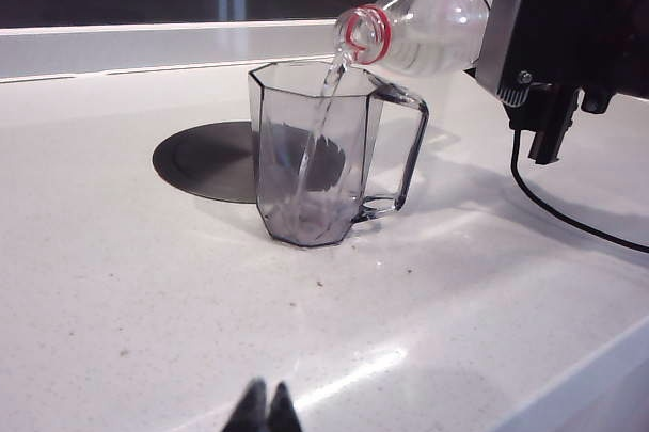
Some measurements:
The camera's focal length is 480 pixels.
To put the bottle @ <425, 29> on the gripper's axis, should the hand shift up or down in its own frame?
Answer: up
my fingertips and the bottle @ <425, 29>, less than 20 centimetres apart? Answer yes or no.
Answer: no
